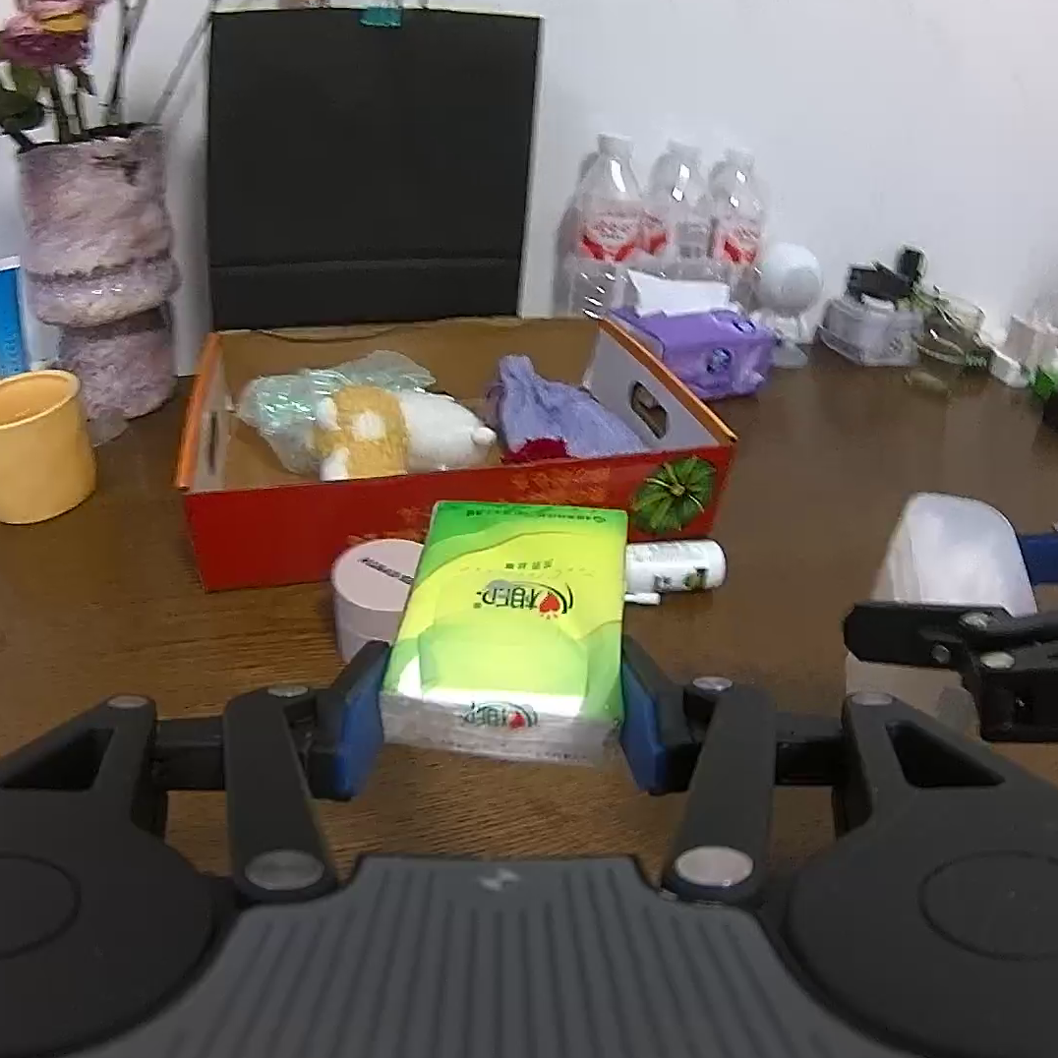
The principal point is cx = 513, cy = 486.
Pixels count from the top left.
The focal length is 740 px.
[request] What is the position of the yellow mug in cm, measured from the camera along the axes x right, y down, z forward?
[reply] (-31.6, -2.4, 40.7)
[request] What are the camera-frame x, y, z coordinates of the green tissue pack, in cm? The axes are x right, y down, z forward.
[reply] (0.1, 3.5, 13.9)
